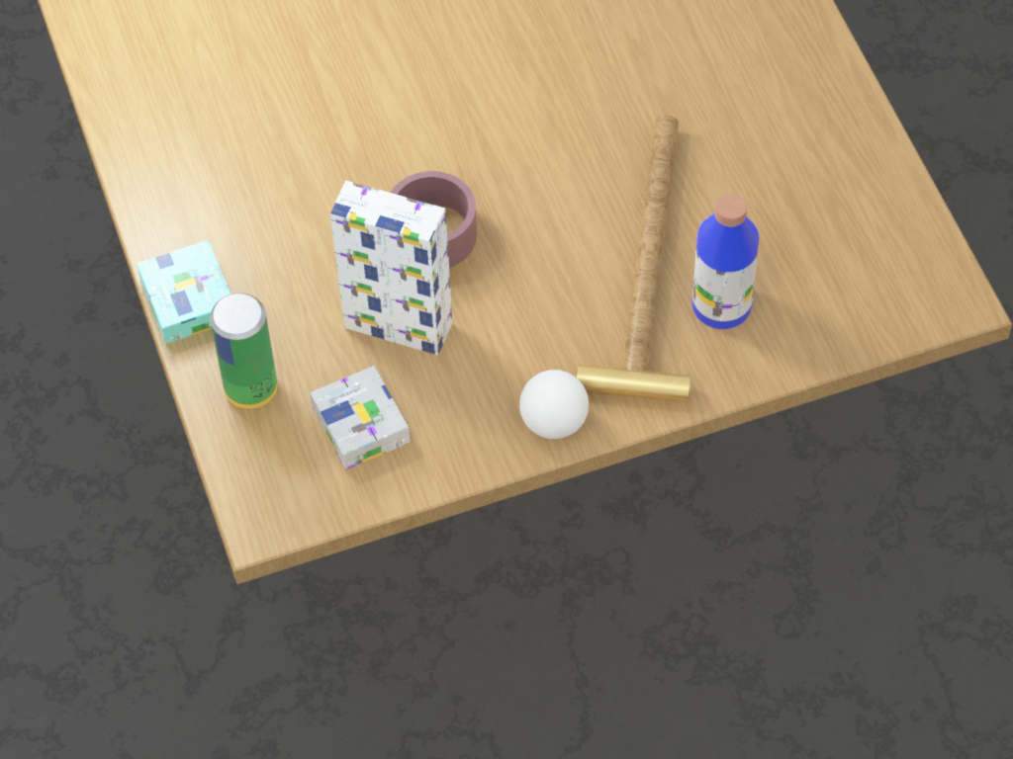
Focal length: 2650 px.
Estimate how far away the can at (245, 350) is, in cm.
255.2
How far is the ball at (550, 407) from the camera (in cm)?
249.6
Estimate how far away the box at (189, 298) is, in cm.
280.8
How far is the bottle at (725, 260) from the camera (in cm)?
256.3
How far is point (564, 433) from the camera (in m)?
2.542
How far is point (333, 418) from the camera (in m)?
2.557
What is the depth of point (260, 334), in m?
2.501
